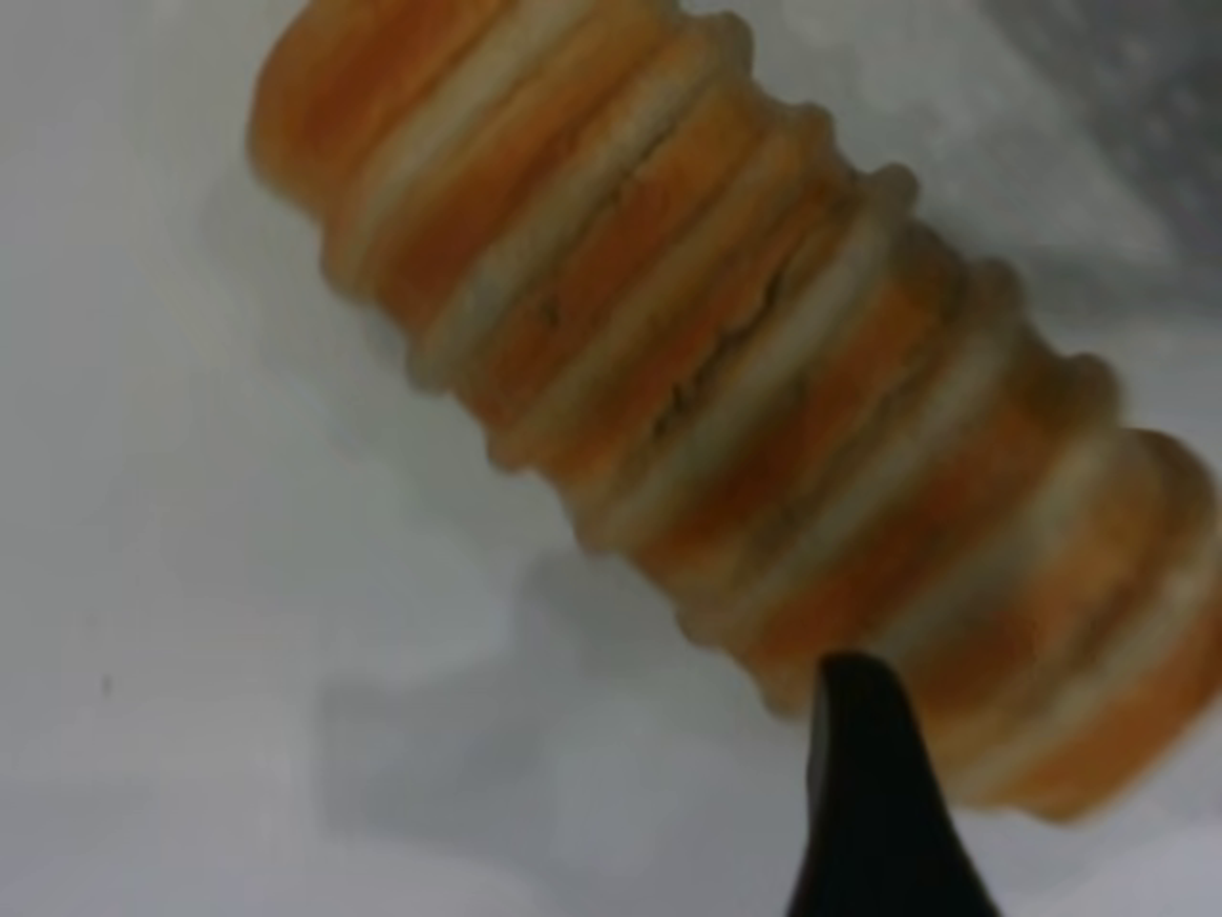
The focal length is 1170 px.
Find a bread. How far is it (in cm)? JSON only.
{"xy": [726, 400], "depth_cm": 14.8}
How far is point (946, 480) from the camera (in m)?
0.147
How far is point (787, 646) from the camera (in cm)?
15.5
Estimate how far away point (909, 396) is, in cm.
14.7
